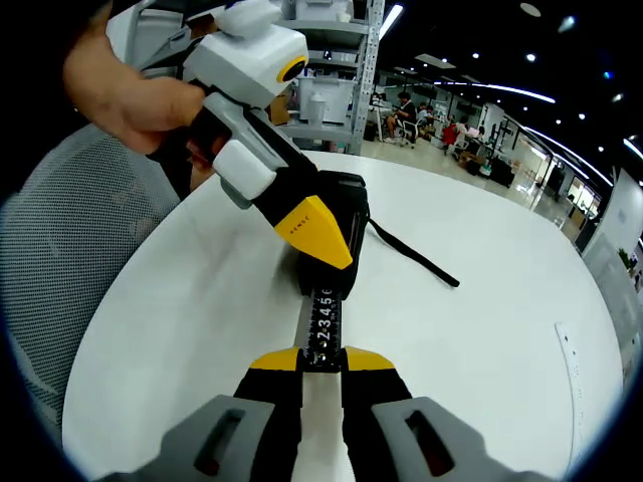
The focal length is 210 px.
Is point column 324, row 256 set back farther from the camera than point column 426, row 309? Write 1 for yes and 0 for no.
0
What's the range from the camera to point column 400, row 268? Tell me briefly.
Roughly 215 mm.
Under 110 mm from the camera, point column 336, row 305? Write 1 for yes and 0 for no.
0
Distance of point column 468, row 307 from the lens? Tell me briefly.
The depth is 181 mm.
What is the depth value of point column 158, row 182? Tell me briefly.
Estimated at 235 mm.
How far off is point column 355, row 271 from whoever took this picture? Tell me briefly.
The depth is 157 mm.
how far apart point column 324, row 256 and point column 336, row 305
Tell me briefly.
It comes to 41 mm.
